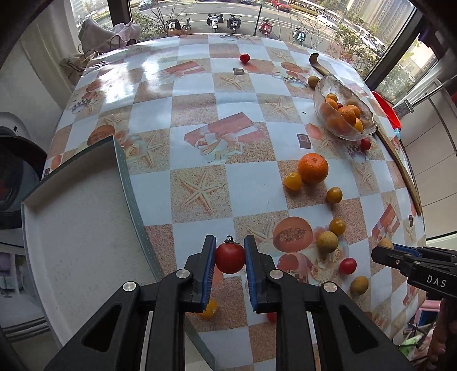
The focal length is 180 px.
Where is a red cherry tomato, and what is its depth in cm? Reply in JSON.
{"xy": [230, 257], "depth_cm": 10.4}
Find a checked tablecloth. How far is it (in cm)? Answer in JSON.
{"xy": [200, 114], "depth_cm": 22.7}
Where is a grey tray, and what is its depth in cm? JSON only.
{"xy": [86, 228], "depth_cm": 16.1}
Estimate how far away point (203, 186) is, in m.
0.198
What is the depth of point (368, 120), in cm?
22.8
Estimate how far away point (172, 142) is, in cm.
21.0
